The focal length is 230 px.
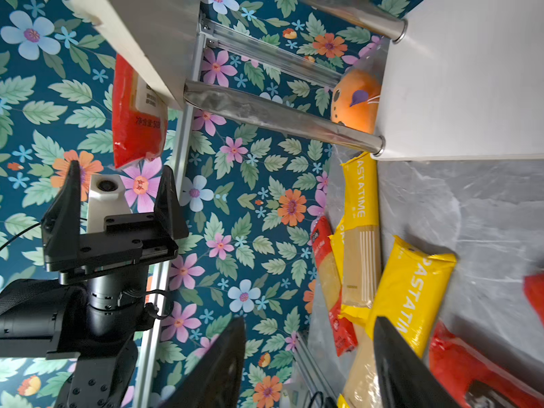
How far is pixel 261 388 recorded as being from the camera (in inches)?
27.36

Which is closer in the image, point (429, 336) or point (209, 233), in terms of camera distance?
point (429, 336)

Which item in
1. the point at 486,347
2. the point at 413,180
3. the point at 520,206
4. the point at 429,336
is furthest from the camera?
the point at 413,180

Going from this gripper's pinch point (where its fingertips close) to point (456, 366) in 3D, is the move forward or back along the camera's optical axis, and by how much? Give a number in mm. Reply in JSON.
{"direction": "forward", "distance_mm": 115}

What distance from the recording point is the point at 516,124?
0.517 ft

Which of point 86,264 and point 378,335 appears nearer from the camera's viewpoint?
point 378,335

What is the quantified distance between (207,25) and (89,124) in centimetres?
34.8

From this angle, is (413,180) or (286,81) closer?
(413,180)

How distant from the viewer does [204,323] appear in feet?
2.157

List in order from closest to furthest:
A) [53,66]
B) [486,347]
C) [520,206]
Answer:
[520,206] < [486,347] < [53,66]

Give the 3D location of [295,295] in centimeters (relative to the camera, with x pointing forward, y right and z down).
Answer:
(70.8, 7.9, 26.5)

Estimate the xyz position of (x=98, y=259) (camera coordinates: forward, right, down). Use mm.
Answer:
(256, -167, 51)

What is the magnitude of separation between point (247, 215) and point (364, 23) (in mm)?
497

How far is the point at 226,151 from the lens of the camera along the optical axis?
64.6 centimetres

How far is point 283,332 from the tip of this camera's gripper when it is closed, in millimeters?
686

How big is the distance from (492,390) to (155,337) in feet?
2.127

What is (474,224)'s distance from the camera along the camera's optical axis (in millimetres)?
237

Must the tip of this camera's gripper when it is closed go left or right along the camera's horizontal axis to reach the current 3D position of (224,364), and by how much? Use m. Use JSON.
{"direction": "left", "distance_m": 0.029}

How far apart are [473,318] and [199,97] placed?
387 millimetres

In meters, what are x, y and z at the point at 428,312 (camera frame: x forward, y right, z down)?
(0.266, 0.199, 0.130)

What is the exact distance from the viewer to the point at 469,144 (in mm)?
195

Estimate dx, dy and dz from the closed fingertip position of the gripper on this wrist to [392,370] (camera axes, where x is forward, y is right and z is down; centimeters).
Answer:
(-3.1, 2.1, -0.2)

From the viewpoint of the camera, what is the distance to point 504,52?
17.0 centimetres

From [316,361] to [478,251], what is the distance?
18.97 inches

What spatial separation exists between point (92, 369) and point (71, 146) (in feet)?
1.530

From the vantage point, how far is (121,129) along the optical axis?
204mm

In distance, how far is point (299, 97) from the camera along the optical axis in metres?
0.681
